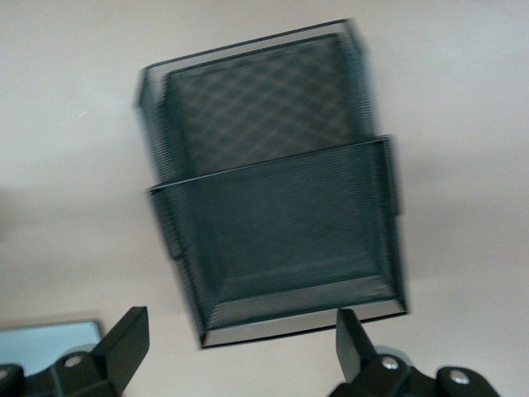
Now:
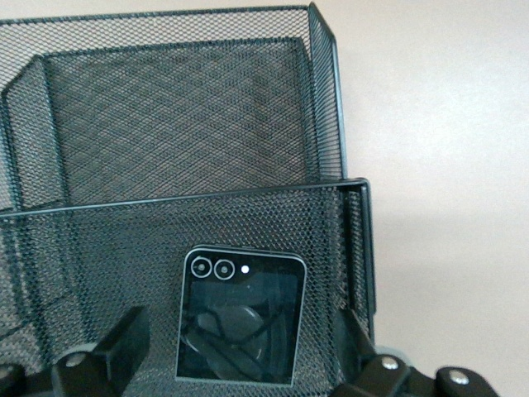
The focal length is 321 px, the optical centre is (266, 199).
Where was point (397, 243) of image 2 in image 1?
[423, 174]
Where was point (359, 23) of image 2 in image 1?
[382, 13]
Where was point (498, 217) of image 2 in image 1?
[503, 147]
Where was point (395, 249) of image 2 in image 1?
[422, 179]
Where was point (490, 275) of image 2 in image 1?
[498, 190]
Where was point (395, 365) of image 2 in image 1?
on the gripper
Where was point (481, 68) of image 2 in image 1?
[484, 31]
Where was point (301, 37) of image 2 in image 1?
[340, 33]
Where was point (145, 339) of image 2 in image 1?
on the gripper
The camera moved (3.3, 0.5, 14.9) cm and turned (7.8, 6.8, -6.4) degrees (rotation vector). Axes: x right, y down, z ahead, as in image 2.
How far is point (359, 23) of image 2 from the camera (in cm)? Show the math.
Match in image 1: (382, 13)
Lens distortion: small
With the camera's turn undone = (382, 13) rotated by (-7.8, -6.8, 6.4) degrees = (350, 83)
Disparity in y = 83 - 23 = 60 px
Pixels from centre = 83 - 199 = -116 px
Depth = (focal length × move down - pixels from centre × move ahead) / disparity = (321 × 0.5 - (-116) × 14.9) / 60 = (160.5 - (-1728.4)) / 60 = 1888.9 / 60 = 31.5 cm
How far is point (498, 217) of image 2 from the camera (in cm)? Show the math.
Match in image 1: (503, 147)
Lens distortion: small
With the camera's turn undone = (503, 147) rotated by (-7.8, -6.8, 6.4) degrees = (449, 216)
Disparity in x = 449 - 498 = -49 px
Pixels from centre = 449 - 266 = 183 px
Depth = (focal length × move right - pixels from centre × move ahead) / disparity = (321 × 3.3 - 183 × 14.9) / (-49) = (1059.3 - 2726.7) / (-49) = -1667.4 / (-49) = 34.0 cm
